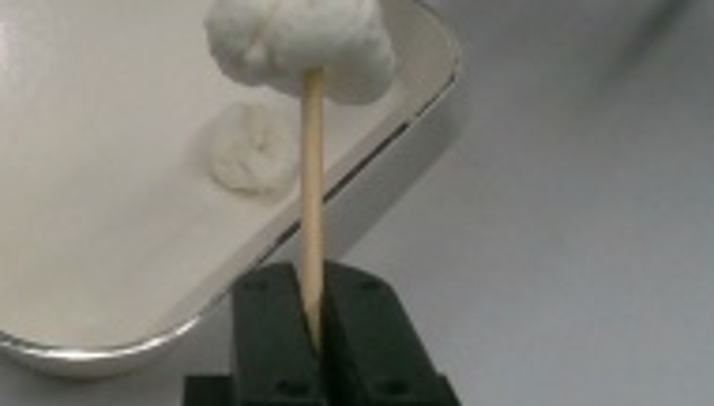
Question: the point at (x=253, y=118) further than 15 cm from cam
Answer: yes

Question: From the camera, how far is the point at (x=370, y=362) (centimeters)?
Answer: about 8.3 cm

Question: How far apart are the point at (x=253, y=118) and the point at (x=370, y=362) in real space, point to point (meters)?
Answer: about 0.121 m

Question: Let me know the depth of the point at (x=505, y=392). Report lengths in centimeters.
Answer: about 17.1 cm

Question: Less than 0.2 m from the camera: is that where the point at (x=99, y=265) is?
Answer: yes

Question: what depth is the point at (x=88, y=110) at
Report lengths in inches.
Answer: about 7.8 in

